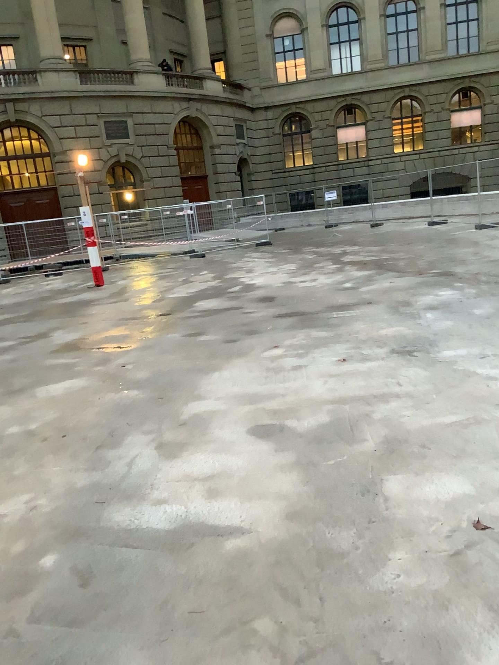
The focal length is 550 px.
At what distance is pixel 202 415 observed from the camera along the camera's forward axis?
13.0ft

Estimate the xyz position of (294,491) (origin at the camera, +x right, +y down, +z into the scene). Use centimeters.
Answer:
(23, 85, 284)

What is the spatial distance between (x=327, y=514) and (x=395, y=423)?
1.02 metres

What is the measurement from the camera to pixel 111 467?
11.0 feet

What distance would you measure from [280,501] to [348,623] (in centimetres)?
84

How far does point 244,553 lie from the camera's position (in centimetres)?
242

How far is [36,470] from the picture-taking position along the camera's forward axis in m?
3.45

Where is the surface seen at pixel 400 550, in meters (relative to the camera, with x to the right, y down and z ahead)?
(0.63, 0.94, 2.29)

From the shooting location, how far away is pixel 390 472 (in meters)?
2.87

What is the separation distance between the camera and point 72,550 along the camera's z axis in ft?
8.49

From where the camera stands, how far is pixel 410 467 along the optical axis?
2.89 metres

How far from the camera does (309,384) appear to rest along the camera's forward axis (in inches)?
171

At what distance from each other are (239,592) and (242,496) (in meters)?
0.69

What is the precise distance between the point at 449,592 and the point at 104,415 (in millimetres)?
2839

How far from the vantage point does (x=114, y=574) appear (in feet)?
7.84

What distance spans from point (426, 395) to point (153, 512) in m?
2.04

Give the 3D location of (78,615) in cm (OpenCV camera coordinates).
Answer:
(-67, 114, 217)
